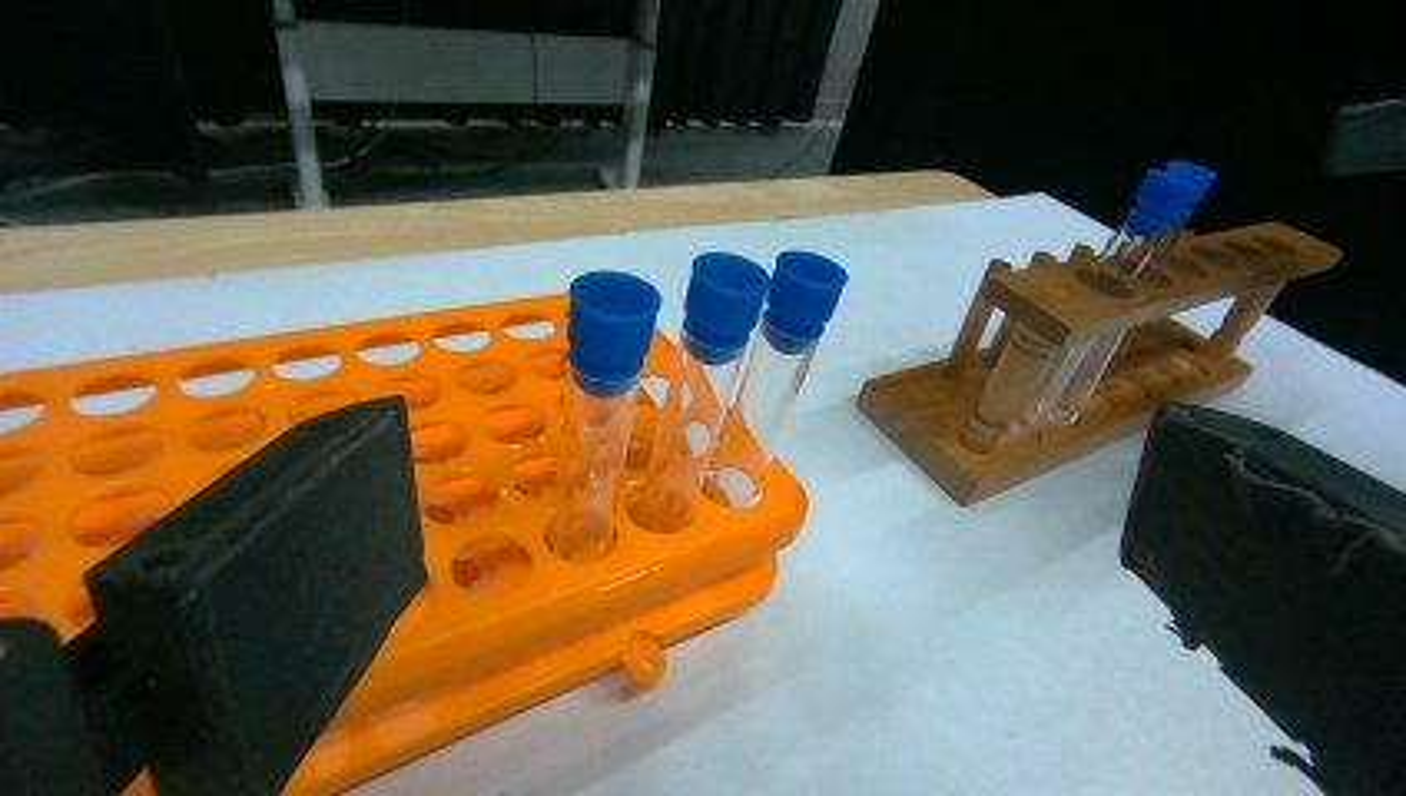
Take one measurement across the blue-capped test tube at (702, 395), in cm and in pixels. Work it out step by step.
Real size ≈ 1.4 cm
Edge pixels: (666, 385), (727, 402)
Size in the image = √((727 - 666)² + (402 - 385)²) = 63 px
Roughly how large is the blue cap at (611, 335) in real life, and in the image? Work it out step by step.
Real size ≈ 2.3 cm
Edge pixels: (606, 397), (616, 274)
Size in the image = √((616 - 606)² + (397 - 274)²) = 123 px
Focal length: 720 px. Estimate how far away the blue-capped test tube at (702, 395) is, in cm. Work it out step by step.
Distance from the camera = focal length × real size / size in the image = 720 × 1.4 / 63 = 16.0 cm
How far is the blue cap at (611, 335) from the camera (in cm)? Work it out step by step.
Distance from the camera = focal length × real size / size in the image = 720 × 2.3 / 123 = 13.5 cm
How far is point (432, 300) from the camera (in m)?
0.326
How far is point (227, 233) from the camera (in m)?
0.374
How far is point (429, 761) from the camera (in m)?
0.175
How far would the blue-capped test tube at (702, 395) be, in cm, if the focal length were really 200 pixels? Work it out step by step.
Distance from the camera = focal length × real size / size in the image = 200 × 1.4 / 63 = 4.4 cm
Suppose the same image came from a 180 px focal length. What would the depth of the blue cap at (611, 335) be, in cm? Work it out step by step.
Distance from the camera = focal length × real size / size in the image = 180 × 2.3 / 123 = 3.4 cm
